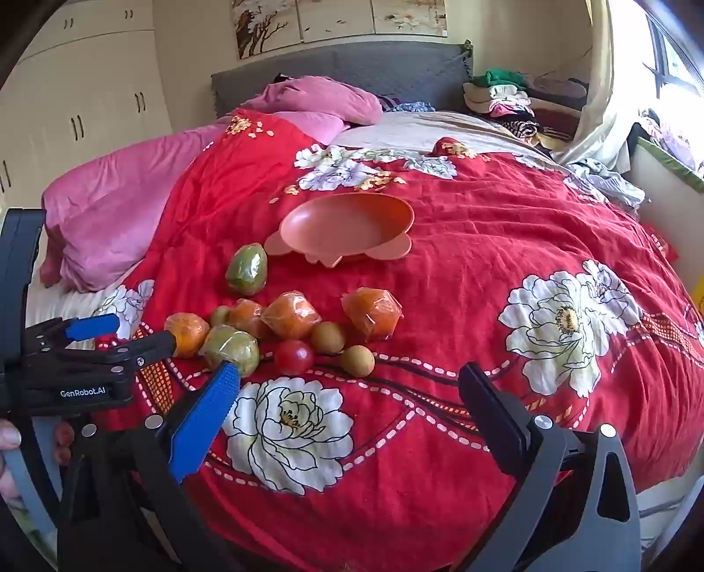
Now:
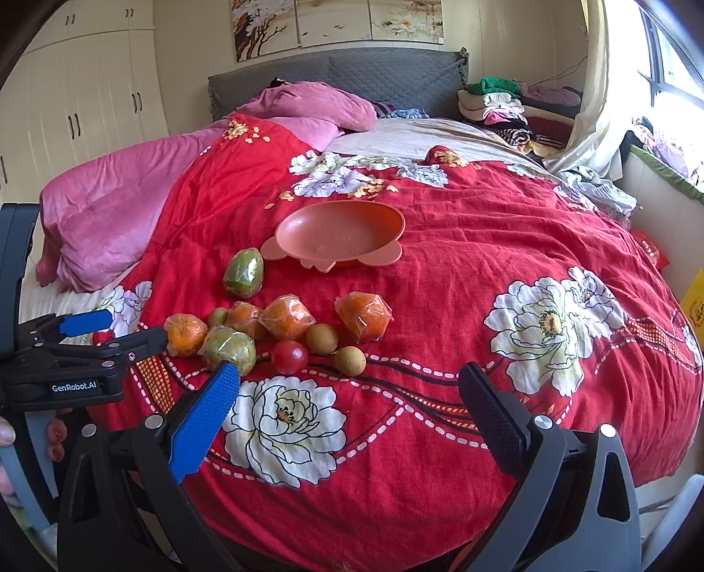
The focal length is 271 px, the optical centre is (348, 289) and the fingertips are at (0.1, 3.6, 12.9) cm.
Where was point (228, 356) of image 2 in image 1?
[229, 356]
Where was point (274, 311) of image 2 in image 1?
[278, 309]
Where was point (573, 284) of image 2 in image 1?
[588, 278]
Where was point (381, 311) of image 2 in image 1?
[390, 307]
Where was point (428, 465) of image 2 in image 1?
[439, 471]
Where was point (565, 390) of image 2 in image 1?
[582, 391]
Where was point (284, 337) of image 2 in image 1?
[288, 336]
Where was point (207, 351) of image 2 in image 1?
[208, 352]
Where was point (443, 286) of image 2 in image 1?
[455, 281]
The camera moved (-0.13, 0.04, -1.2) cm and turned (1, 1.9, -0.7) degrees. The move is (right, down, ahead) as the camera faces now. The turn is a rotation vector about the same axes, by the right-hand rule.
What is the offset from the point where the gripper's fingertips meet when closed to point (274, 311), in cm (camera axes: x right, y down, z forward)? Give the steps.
Match in image 1: (278, 309)
Lens distortion: small
Without the rotation = (278, 309) rotated by (-1, -1.9, 0.7) degrees = (268, 313)
Disparity in x = 268 - 274 = -6 px, too small to triangulate
Estimated depth ≈ 21.4 cm
Right of the camera ≈ -6.0 cm
Down from the camera ≈ 1.8 cm
Offset = (right, down, depth) - fingertips = (-6.0, 1.8, 21.4) - (0.1, 3.6, 12.9) = (-6.1, -1.8, 8.5) cm
Would closing now pinch that exact spot? no
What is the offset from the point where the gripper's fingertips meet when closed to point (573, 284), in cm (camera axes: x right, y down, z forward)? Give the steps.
Match in image 1: (588, 278)
Lens distortion: too large to triangulate
Estimated depth ≈ 21.5 cm
Right of the camera ≈ 24.1 cm
Down from the camera ≈ -0.6 cm
Offset = (right, down, depth) - fingertips = (24.1, -0.6, 21.5) - (0.1, 3.6, 12.9) = (24.0, -4.2, 8.6) cm
Would closing now pinch that exact spot? no
